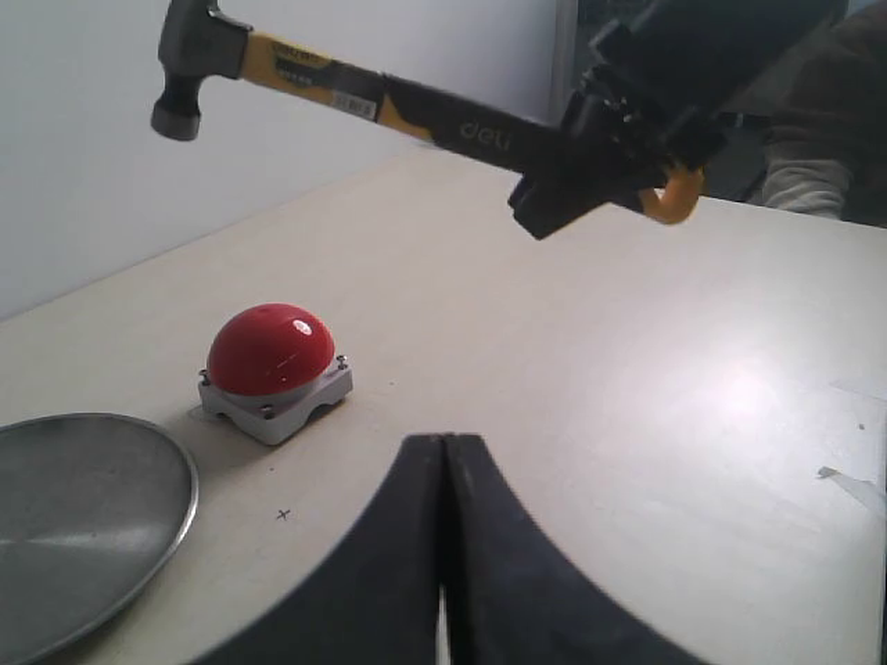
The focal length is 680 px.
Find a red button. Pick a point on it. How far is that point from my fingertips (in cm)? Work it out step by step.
Where the fingertips would meet: at (450, 483), depth ≈ 12.0 cm
Red button: at (272, 349), depth ≈ 48.0 cm
Forward = object depth - fingertip depth = 48.0 - 12.0 = 36.0 cm
Right of the fingertips ≈ -12.0 cm
Down from the fingertips ≈ 0.2 cm
Straight-line distance = √(forward² + right² + down²) = √(36.0² + (-12.0)² + 0.2²) = 37.9 cm
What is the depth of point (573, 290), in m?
0.691
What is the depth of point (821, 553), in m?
0.399
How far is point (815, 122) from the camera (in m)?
1.096
